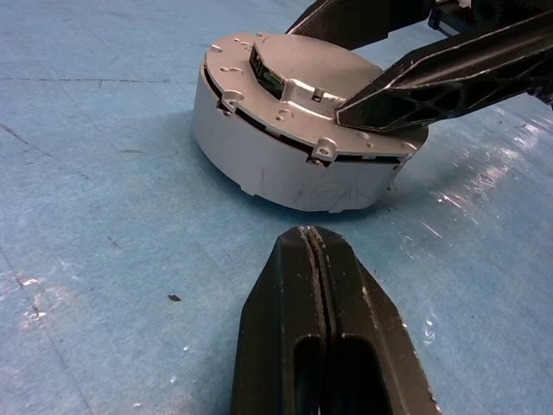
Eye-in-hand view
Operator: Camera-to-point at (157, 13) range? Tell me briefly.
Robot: I'd estimate 236 mm.
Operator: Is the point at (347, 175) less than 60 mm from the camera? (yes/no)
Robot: no
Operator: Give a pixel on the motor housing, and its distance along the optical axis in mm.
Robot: (285, 178), 116 mm
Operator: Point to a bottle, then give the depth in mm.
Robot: I don't see the bottle anywhere in the frame.
